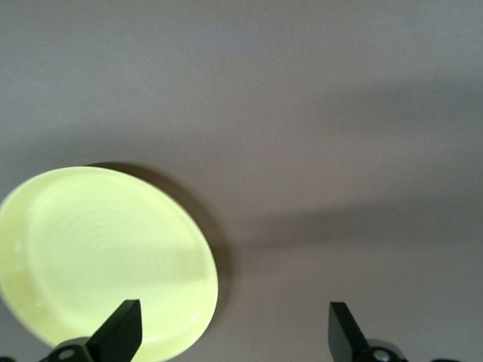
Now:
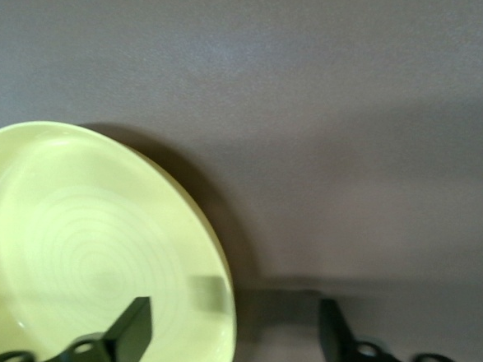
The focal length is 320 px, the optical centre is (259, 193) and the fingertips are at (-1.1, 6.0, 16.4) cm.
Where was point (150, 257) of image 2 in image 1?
[152, 246]
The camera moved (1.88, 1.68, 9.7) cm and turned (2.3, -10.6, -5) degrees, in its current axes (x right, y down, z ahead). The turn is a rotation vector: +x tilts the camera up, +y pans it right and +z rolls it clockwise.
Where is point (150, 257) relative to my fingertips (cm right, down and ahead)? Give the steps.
Match in image 1: (152, 246)
Lens distortion: small
With the camera's turn undone = (152, 246) rotated by (-2.3, 10.6, 5) degrees = (210, 250)
Disparity in x = 210 - 150 = 60 px
Pixels from centre = 210 - 259 = -49 px
Depth = (focal length · move right - pixels from centre · move ahead) / disparity = (320 · 1.88 - (-49) · 9.7) / 60 = (601.6 - (-475.3)) / 60 = 1076.9 / 60 = 17.9 cm
Right of the camera = (x - centre x) · depth / focal length = (150 - 259) · 17.9 / 320 = -6.1 cm
Down from the camera = (y - centre y) · depth / focal length = (257 - 193) · 17.9 / 320 = 3.6 cm
From the fingertips = (right, down, depth) - fingertips = (-6.1, 3.6, 17.9) - (-1.1, 6.0, 16.4) = (-5.0, -2.4, 1.5) cm
Between the fingers? no
